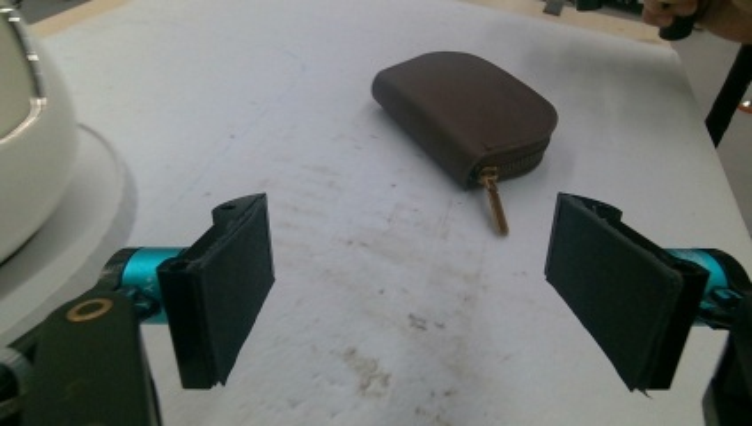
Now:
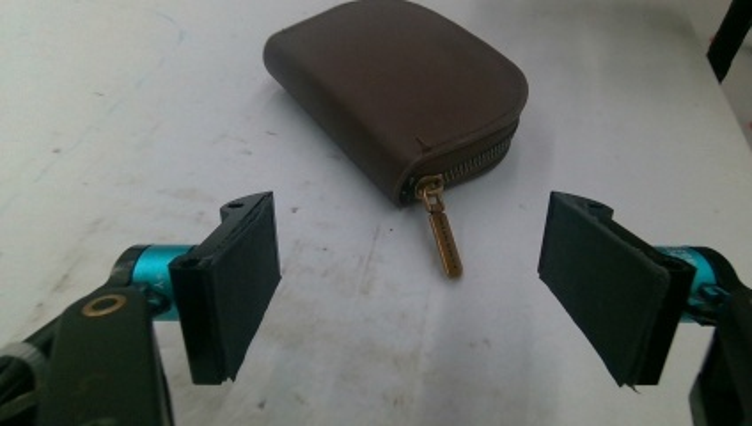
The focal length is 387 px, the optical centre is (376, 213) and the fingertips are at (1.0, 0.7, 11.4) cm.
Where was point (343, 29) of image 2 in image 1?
[427, 70]
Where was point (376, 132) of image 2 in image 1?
[454, 136]
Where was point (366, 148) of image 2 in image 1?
[445, 147]
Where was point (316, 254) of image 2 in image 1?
[410, 213]
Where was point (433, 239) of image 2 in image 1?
[490, 209]
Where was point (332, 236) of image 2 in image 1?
[420, 203]
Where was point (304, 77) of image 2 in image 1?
[399, 99]
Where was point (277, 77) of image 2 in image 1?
[378, 99]
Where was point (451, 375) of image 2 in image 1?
[501, 300]
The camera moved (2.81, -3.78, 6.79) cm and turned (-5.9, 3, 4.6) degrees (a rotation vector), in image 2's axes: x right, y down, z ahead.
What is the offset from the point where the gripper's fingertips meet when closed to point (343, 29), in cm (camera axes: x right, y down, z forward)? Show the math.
In image 1: (427, 70)
Lens distortion: small
Corrected for the turn = (427, 70) rotated by (5.9, -3, -4.6) degrees = (395, 21)
Parallax in x = 395 - 343 = 52 px
Pixels from centre = 395 - 376 = 19 px
Depth = (focal length * move right - pixels from centre * move ahead) / parallax = (387 * 2.81 - 19 * 6.79) / 52 = (1087.47 - 129.01) / 52 = 958.46 / 52 = 18.4 cm
Right of the camera = (x - centre x) * depth / focal length = (343 - 376) * 18.4 / 387 = -1.6 cm
Down from the camera = (y - centre y) * depth / focal length = (29 - 213) * 18.4 / 387 = -8.7 cm
Offset = (right, down, depth) - fingertips = (-1.6, -8.7, 18.4) - (1.0, 0.7, 11.4) = (-2.6, -9.4, 7.0) cm
Would the fingertips close on that exact spot? no
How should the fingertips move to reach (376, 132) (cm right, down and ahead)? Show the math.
In image 1: (454, 136)
Lens distortion: small
Corrected for the turn = (454, 136) rotated by (5.9, -3, -4.6) degrees = (427, 89)
Parallax in x = 427 - 376 = 51 px
Pixels from centre = 427 - 376 = 51 px
Depth = (focal length * move right - pixels from centre * move ahead) / parallax = (387 * 2.81 - 51 * 6.79) / 51 = (1087.47 - 346.29) / 51 = 741.18 / 51 = 14.5 cm
Right of the camera = (x - centre x) * depth / focal length = (376 - 376) * 14.5 / 387 = 0.0 cm
Down from the camera = (y - centre y) * depth / focal length = (132 - 213) * 14.5 / 387 = -3.0 cm
Offset = (right, down, depth) - fingertips = (0.0, -3.0, 14.5) - (1.0, 0.7, 11.4) = (-1.0, -3.7, 3.1) cm
Would the fingertips close on that exact spot? no
